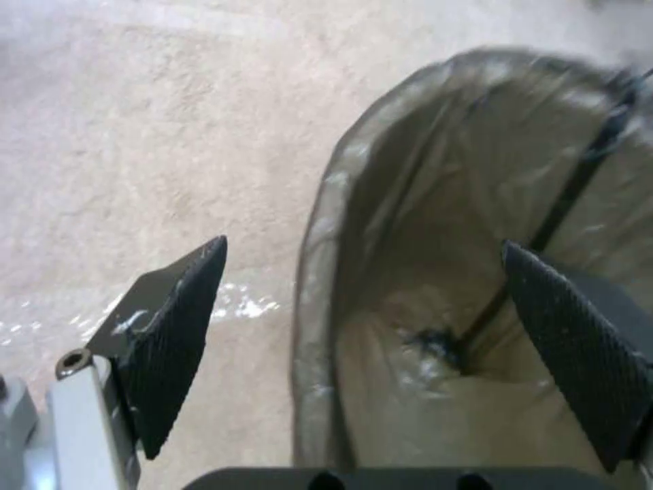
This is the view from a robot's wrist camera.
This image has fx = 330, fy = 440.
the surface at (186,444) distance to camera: 10.5 inches
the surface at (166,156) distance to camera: 14.3 inches
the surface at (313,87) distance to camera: 18.0 inches
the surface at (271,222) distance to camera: 14.1 inches
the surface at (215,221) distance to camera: 13.6 inches
